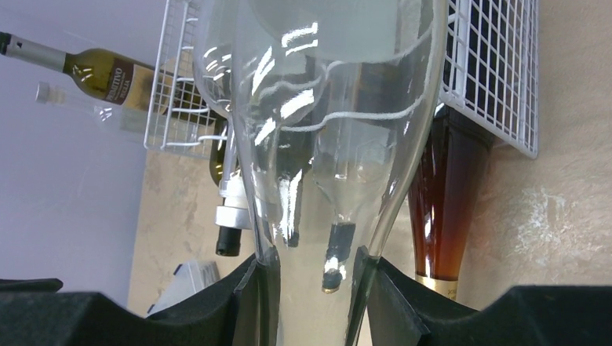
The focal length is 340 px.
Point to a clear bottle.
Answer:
[329, 98]

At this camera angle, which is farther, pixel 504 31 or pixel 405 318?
pixel 504 31

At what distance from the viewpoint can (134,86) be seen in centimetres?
51.8

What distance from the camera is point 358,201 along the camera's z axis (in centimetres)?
11.5

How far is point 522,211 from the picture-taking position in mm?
239

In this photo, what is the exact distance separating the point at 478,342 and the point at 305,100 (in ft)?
0.293

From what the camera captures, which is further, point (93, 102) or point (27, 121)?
point (27, 121)

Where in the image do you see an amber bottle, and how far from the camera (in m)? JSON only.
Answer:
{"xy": [442, 208], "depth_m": 0.228}

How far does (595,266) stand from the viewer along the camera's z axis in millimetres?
204

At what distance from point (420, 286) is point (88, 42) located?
0.977 m

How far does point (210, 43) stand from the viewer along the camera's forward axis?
0.227m

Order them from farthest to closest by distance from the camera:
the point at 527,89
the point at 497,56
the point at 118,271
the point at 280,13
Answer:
the point at 118,271 → the point at 527,89 → the point at 497,56 → the point at 280,13

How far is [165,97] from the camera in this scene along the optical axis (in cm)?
55.2

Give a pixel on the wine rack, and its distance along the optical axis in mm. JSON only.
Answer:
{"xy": [493, 67], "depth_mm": 182}

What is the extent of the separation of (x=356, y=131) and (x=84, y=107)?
602 millimetres

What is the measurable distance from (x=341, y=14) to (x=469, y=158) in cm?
15.0

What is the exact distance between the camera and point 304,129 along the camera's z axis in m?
0.116

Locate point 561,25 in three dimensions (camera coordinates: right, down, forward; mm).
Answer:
(188, -108, 238)

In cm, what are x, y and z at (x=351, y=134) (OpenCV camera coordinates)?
(1.6, -1.3, 11.5)

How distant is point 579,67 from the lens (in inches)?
8.89
